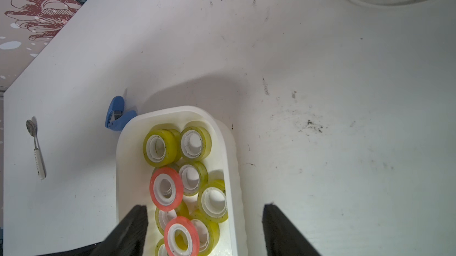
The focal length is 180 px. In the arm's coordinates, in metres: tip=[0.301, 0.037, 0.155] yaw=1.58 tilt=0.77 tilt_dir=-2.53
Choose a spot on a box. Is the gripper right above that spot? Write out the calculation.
Box: pixel (133, 163)
Spot straight below the gripper: (261, 171)
Gap right in the image: about -0.170 m
Gap up in the image: about 0.001 m
Image right, in the arm's axes = (cos(yaw), sin(yaw)) = (cos(1.58), sin(1.58)) = (-0.009, 1.000)
Image up, in the arm's axes = (-sin(yaw), cos(yaw)) = (-1.000, -0.009)
Move = gap right * image right + gap up * image up = -0.170 * (-0.009, 1.000) + 0.001 * (-1.000, -0.009) = (0.001, -0.170) m
New position = tip + move = (0.301, 0.037) + (0.001, -0.170) = (0.302, -0.133) m
Distance to move = sqrt(0.001^2 + (-0.170)^2) = 0.170 m
Lined up (within 0.02 m)? 0.170 >= 0.02, so no
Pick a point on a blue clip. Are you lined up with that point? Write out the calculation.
Blue clip: pixel (116, 114)
Spot straight below the gripper: (261, 171)
Gap right in the image: about -0.256 m
Gap up in the image: about 0.075 m
Image right, in the arm's axes = (cos(yaw), sin(yaw)) = (cos(1.58), sin(1.58)) = (-0.009, 1.000)
Image up, in the arm's axes = (-sin(yaw), cos(yaw)) = (-1.000, -0.009)
Move = gap right * image right + gap up * image up = -0.256 * (-0.009, 1.000) + 0.075 * (-1.000, -0.009) = (-0.073, -0.257) m
New position = tip + move = (0.301, 0.037) + (-0.073, -0.257) = (0.228, -0.220) m
Distance to move = sqrt((-0.073)^2 + (-0.257)^2) = 0.267 m
Lined up (within 0.02 m)? 0.267 >= 0.02, so no
